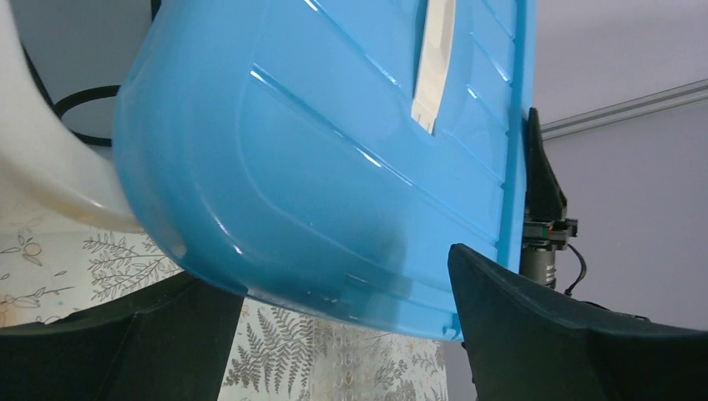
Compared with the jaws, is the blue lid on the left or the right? The blue lid? left.
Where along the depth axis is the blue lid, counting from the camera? I'd estimate 11.9 cm.
